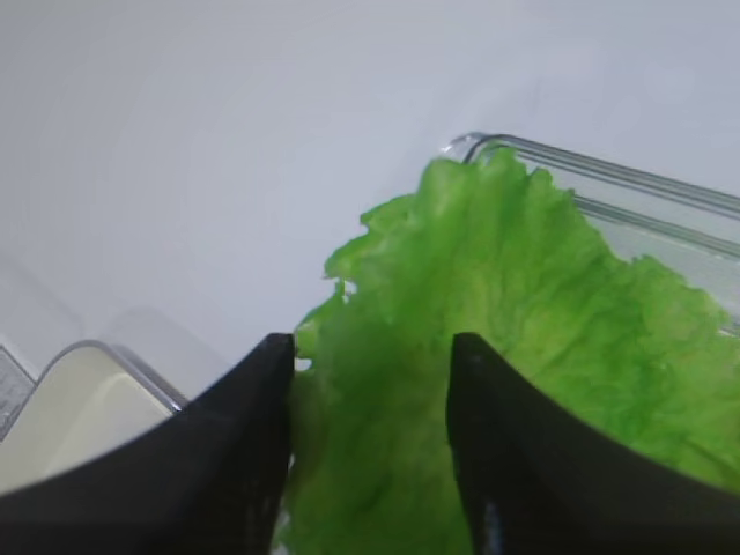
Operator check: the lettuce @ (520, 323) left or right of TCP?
Right.
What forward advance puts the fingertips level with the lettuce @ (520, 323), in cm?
Approx. 3.0 cm.
